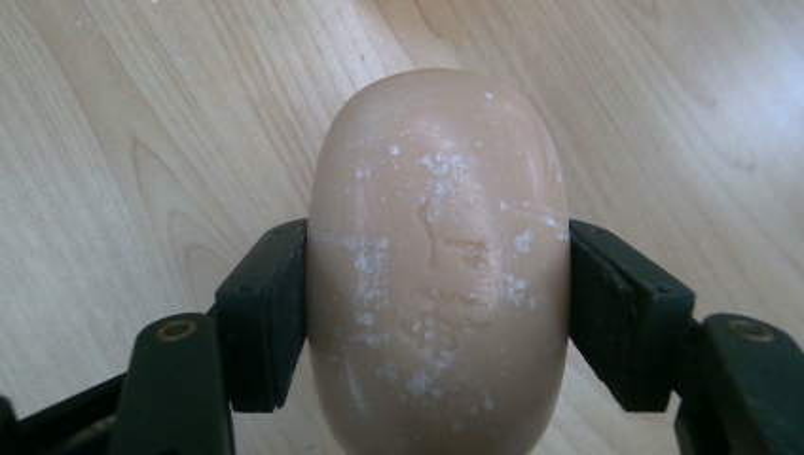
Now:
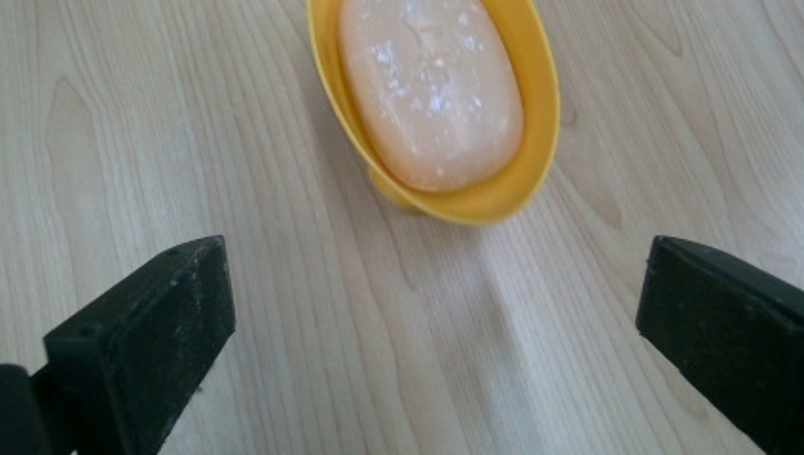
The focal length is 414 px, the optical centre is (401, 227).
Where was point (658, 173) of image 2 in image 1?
out of view
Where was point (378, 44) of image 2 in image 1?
moved
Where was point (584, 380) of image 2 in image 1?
[611, 88]
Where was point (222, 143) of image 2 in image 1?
out of view
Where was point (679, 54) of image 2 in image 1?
out of view
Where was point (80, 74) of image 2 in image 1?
out of view
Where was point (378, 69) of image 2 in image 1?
moved
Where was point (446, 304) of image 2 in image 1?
[473, 43]
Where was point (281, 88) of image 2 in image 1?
out of view
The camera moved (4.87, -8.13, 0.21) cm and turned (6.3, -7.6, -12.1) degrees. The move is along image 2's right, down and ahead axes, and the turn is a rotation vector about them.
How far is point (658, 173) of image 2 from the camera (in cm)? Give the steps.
Same point in image 1: out of view, so can't triangulate
Depth by eye ~ 18.5 cm
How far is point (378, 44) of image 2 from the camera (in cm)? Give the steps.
Same point in image 1: it moved, so can't triangulate
Depth by eye ~ 14.0 cm
